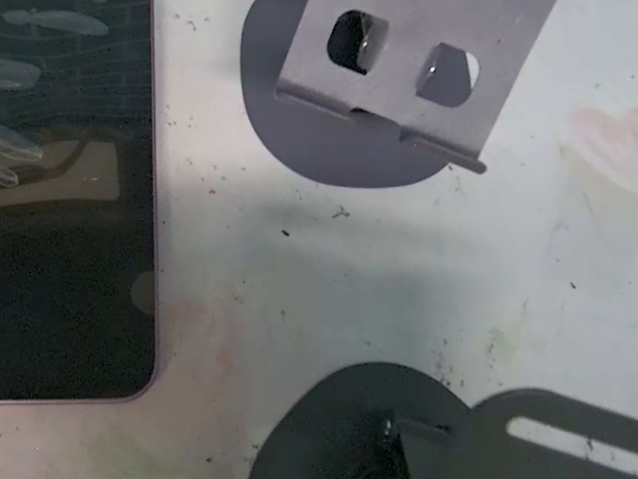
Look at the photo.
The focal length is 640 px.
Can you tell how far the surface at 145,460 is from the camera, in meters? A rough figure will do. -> It's about 0.19 meters away.
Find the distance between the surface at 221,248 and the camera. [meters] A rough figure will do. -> I'd estimate 0.21 meters.
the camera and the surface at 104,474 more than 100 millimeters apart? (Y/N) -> Y
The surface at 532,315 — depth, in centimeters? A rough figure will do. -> That's 24 centimeters.
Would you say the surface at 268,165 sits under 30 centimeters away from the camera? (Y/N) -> Y
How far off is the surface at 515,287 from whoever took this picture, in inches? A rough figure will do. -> Close to 9 inches.
